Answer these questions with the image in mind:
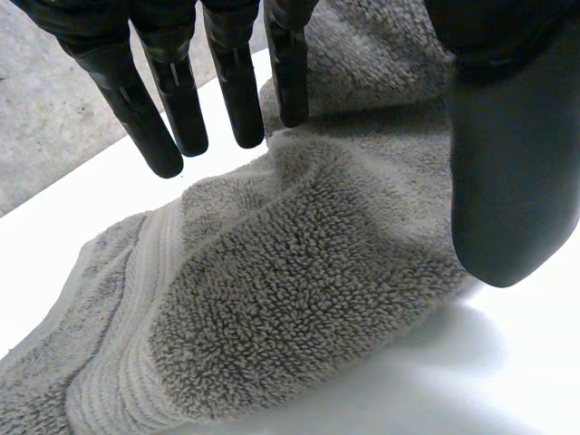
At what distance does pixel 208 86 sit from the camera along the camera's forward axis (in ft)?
2.50

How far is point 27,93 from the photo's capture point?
0.58 m

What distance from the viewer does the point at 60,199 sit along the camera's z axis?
52.3 cm

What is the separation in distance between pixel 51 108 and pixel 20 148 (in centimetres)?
8.4

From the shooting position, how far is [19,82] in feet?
1.86

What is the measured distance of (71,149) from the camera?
0.63 metres

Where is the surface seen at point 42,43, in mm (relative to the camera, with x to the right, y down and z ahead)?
(-411, -292, 583)

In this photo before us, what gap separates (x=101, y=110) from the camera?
0.66 meters

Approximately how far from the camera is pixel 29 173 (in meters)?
0.59

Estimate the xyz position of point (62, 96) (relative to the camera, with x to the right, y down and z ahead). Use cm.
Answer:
(-39.7, -21.5, 61.1)

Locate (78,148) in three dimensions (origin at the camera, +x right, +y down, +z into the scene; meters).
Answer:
(-0.384, -0.131, 0.638)

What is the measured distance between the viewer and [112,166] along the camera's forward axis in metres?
0.57

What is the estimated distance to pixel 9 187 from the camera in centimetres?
57.1
